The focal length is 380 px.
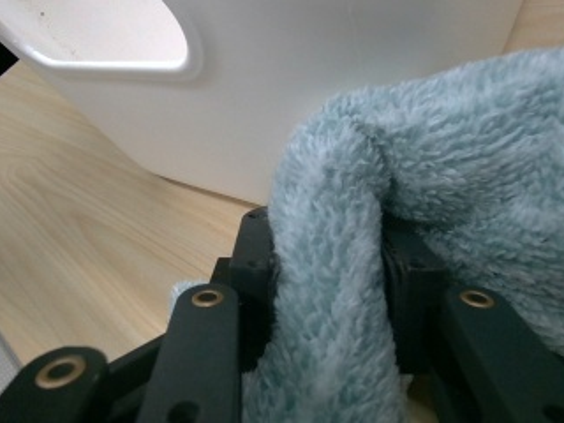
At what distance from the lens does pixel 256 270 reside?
0.243 ft

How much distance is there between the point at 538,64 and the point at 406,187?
33 mm

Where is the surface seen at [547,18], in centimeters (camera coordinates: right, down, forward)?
(12.7, -9.3, 18.1)

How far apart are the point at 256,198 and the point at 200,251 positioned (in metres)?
0.037

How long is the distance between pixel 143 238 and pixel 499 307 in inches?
6.71

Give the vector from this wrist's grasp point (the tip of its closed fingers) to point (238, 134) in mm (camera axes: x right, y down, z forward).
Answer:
(-23, -29, 3)

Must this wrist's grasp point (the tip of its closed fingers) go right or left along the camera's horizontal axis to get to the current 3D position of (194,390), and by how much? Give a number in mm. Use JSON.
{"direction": "left", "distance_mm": 21}

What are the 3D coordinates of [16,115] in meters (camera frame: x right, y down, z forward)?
(-0.242, -0.088, 0.348)

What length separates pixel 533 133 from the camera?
0.070 metres

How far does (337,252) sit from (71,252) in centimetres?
18.7

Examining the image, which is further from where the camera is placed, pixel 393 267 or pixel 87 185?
pixel 87 185

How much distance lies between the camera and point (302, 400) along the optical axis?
0.069 m

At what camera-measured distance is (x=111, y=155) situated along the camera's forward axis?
9.95 inches

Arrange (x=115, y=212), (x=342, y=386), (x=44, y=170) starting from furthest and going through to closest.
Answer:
(x=44, y=170) → (x=115, y=212) → (x=342, y=386)

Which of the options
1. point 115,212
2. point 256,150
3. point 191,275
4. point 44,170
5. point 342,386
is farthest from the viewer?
point 44,170

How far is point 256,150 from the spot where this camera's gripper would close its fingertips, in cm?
3.2

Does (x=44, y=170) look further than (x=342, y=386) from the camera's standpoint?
Yes

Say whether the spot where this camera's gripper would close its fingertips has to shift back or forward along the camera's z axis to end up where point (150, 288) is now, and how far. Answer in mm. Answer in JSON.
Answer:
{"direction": "forward", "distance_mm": 64}

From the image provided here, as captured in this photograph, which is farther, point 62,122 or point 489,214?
point 62,122

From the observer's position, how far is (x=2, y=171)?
0.296 metres

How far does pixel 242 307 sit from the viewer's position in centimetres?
7.5

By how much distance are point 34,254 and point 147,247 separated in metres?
0.083

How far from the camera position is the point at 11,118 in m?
0.349

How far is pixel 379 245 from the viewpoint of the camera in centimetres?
8.0

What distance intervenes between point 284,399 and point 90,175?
22.5cm

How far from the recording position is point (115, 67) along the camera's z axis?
121mm

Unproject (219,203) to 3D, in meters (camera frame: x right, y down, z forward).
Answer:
(-0.031, -0.004, 0.191)
